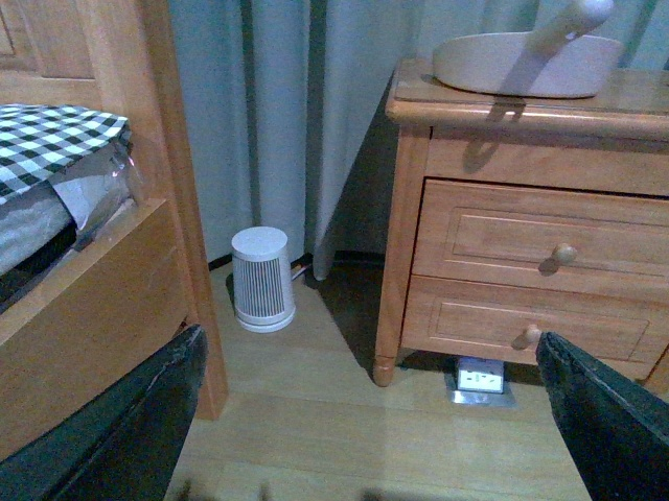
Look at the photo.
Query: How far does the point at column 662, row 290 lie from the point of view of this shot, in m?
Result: 0.547 m
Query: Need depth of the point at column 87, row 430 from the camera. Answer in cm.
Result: 6.7 cm
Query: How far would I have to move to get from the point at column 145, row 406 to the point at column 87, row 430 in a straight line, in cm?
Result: 1.0 cm
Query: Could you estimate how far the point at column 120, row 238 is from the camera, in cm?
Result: 38.7 cm
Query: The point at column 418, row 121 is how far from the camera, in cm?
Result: 48.2 cm
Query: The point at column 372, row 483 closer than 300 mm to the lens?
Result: No
